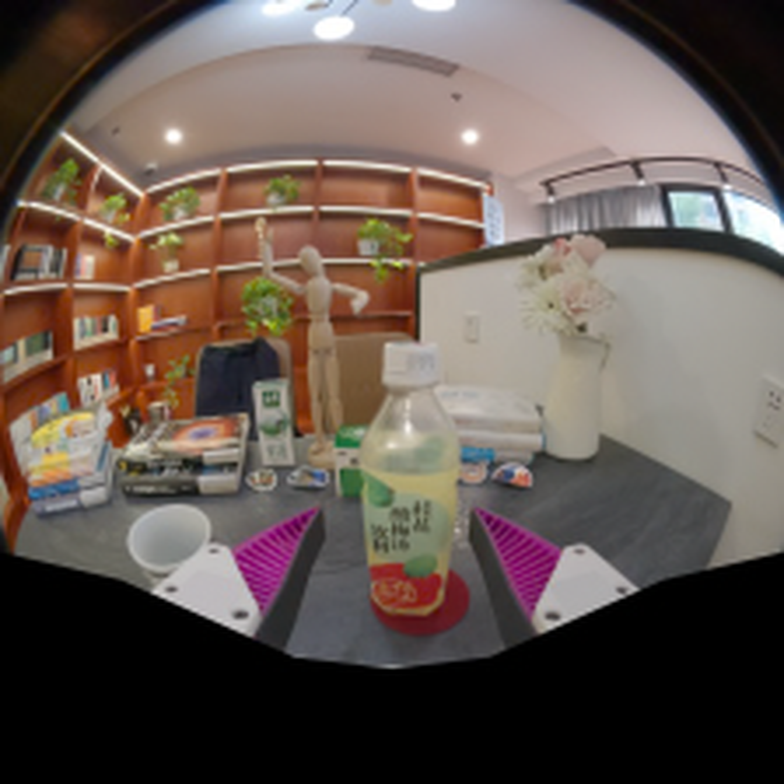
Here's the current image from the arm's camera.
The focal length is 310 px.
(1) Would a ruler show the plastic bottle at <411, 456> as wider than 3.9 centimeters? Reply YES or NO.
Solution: YES
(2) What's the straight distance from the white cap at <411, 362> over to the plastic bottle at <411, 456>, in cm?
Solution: approx. 4.8 centimeters
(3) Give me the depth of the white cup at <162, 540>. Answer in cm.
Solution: approx. 17.1 centimeters
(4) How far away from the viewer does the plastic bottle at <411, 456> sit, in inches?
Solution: approx. 6.0 inches
